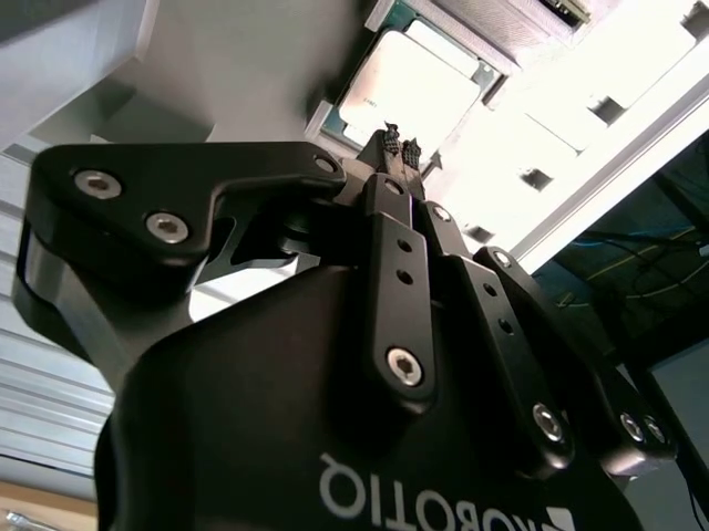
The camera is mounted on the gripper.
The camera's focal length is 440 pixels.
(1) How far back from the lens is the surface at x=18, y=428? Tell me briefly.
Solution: 39.1 centimeters, roughly.
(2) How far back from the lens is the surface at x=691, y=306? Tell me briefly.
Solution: 137.1 centimeters, roughly.
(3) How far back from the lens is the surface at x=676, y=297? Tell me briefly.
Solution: 134.4 centimeters, roughly.
